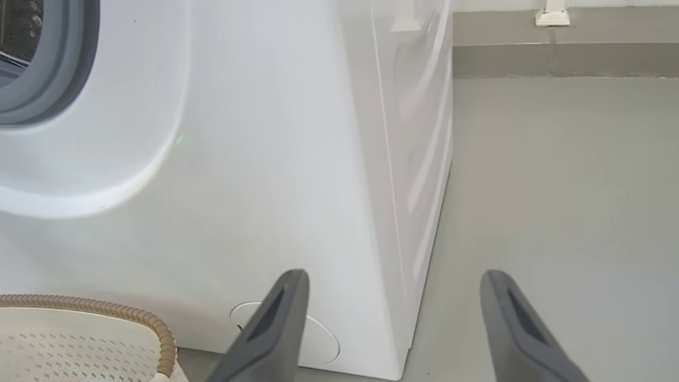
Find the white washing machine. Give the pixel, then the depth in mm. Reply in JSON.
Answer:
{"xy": [214, 116], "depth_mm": 245}

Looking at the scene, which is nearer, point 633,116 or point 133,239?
point 133,239

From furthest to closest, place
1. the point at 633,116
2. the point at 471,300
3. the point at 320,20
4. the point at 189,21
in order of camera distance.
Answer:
the point at 633,116 → the point at 471,300 → the point at 189,21 → the point at 320,20

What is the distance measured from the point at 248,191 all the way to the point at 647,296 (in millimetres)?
416

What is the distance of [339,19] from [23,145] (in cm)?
28.4

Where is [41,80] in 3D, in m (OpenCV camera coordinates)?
(-0.187, -0.070, 0.289)

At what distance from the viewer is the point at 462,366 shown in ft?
1.316

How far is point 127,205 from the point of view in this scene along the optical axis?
321 mm

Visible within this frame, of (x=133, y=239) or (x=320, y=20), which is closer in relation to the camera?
(x=320, y=20)

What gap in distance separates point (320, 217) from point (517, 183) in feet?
1.361

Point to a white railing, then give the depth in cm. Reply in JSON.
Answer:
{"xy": [557, 1], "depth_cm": 83.4}

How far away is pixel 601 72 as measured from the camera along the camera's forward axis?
0.772 metres

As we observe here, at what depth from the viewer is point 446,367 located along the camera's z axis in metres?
0.405

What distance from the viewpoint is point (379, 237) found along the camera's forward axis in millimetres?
278

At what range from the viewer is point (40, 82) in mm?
291

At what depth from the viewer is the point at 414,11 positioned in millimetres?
325

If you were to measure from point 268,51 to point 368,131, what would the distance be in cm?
6.5

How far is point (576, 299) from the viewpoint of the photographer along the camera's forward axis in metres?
0.432

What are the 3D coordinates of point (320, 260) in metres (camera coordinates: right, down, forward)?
(-0.013, 0.048, 0.299)
